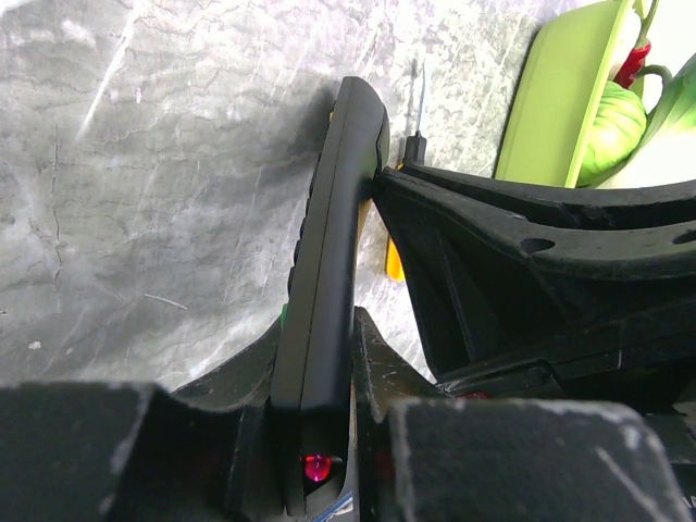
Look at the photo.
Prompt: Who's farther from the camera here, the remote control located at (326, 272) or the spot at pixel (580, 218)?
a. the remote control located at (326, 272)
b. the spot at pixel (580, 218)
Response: b. the spot at pixel (580, 218)

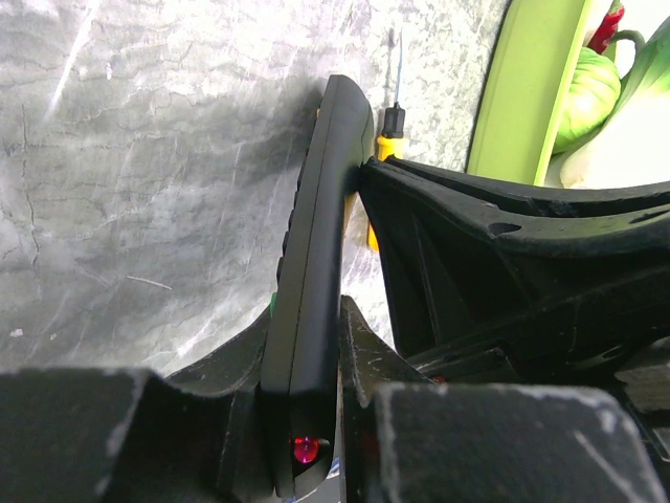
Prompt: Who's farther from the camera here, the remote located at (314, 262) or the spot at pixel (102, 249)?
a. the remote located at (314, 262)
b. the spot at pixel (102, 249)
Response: b. the spot at pixel (102, 249)

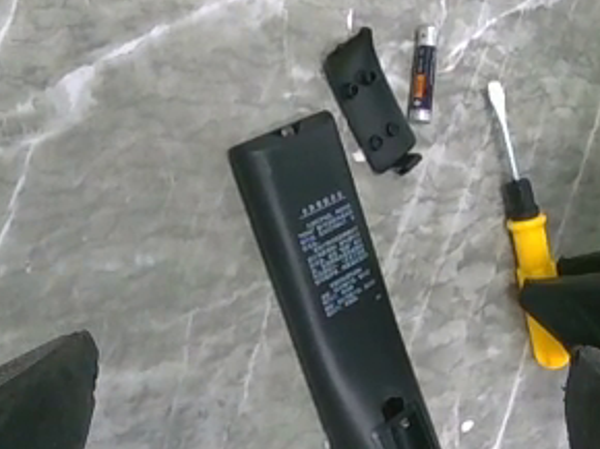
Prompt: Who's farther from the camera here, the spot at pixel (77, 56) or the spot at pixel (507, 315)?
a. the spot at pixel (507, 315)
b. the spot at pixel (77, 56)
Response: a. the spot at pixel (507, 315)

